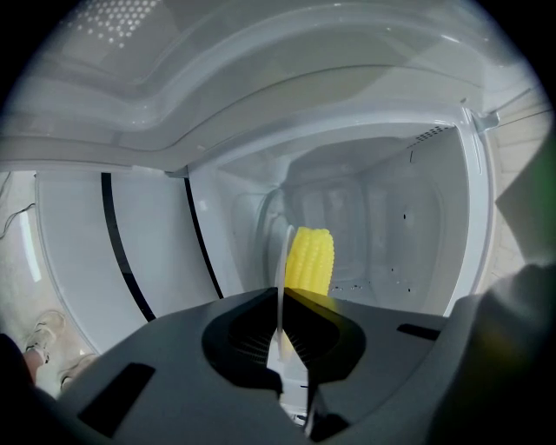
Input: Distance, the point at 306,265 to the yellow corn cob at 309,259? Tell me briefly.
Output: Straight line: 0.6 cm.
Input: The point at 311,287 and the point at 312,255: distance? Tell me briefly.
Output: roughly 3.1 cm
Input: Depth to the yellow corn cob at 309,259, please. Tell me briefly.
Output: Looks like 11.4 cm.
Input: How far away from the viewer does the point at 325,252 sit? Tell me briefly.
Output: Roughly 11.5 cm.
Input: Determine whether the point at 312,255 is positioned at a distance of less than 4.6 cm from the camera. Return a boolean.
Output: false
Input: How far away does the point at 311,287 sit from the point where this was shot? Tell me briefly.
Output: The point at 311,287 sits about 11.3 cm away.
